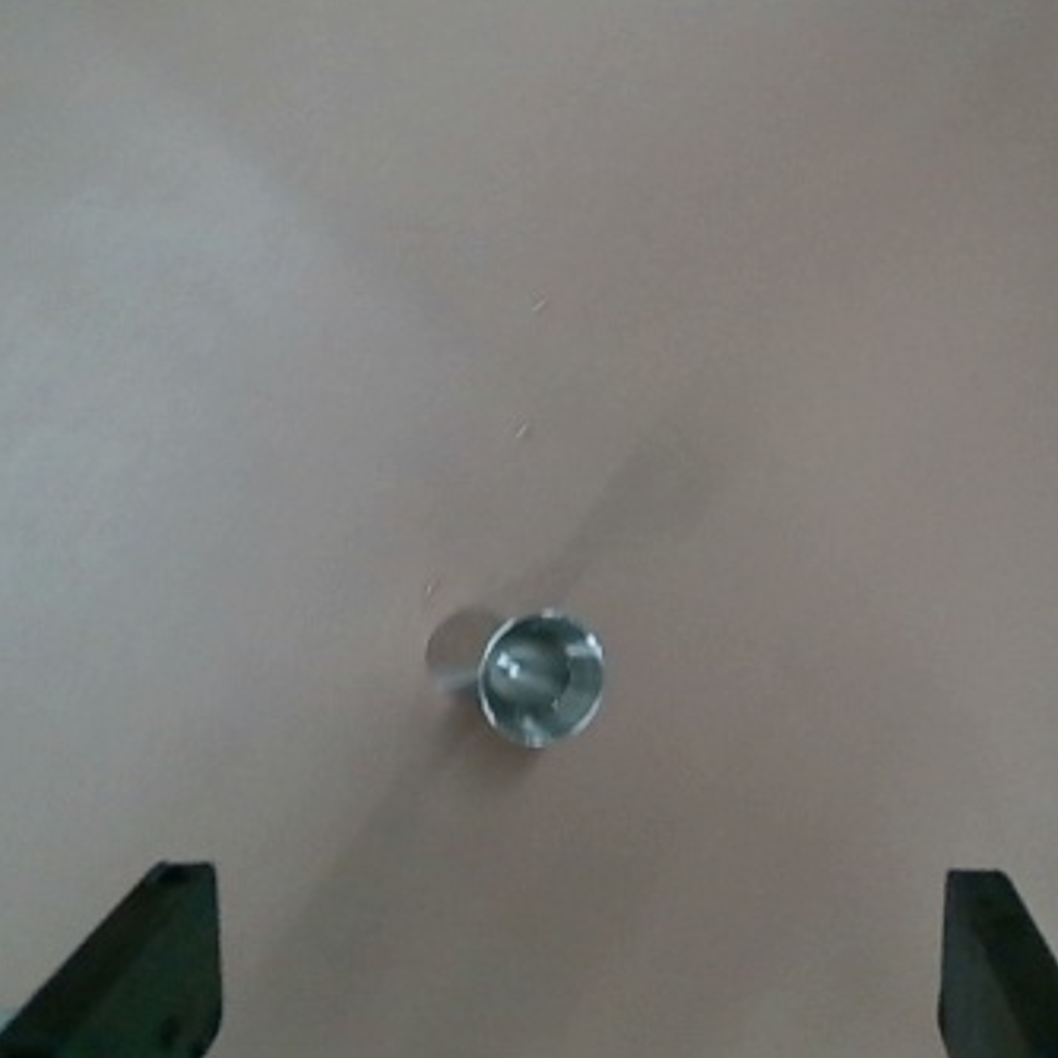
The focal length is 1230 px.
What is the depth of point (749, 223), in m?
0.631
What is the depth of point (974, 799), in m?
0.644
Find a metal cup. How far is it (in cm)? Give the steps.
Pixel: (530, 666)
Endpoints: (513, 742), (518, 618)
Size in the image = √((518 − 513)² + (742 − 618)²) = 124 px
Real size ≈ 4.6 cm
Distance from the camera = focal length × real size / size in the image = 1230 × 4.6 / 124 = 45.6 cm
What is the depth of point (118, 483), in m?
0.507
